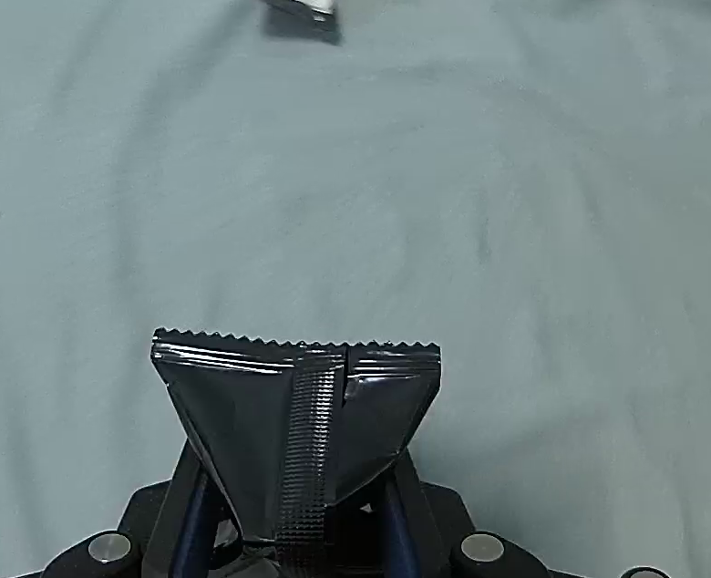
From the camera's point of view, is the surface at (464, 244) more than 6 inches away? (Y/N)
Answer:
Y
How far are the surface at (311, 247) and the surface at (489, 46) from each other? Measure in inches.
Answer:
6.2 inches or so.
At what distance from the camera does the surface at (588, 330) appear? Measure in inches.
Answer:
Its depth is about 9.6 inches.
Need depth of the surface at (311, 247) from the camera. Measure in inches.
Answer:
The camera is 9.5 inches from the surface at (311, 247).
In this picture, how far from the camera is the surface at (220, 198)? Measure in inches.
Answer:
About 9.6 inches.
